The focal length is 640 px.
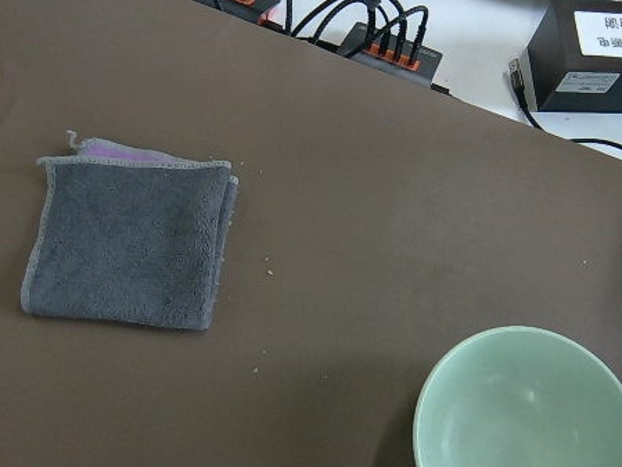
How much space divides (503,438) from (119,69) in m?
0.386

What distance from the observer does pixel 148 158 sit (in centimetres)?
46.4

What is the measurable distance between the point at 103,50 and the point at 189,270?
203mm

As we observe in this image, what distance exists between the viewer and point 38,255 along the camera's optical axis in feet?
1.412

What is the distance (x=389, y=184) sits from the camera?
0.476 m

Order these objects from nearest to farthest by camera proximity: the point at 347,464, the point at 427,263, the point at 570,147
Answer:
the point at 347,464 < the point at 427,263 < the point at 570,147

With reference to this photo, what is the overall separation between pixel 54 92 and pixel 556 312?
40.3cm

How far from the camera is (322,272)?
1.468ft

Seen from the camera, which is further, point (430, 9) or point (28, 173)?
point (430, 9)

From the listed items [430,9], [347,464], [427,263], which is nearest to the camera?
[347,464]

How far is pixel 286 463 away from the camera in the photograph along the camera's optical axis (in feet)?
1.307

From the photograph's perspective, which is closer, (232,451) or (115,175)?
(232,451)

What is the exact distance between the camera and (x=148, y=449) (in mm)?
398

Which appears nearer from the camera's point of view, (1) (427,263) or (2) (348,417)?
(2) (348,417)

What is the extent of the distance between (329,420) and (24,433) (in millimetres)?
189

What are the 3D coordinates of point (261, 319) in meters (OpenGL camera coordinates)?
(-0.034, -0.058, -0.433)

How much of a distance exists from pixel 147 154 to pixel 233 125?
6.8 centimetres

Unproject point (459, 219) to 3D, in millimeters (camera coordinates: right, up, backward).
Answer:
(109, 10, -468)

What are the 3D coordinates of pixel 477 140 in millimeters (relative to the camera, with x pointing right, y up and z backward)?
(129, 72, -494)

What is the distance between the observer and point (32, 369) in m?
0.414

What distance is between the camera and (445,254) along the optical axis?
0.457 metres

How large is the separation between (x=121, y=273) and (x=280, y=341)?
0.115m

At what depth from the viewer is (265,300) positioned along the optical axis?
43.8 cm
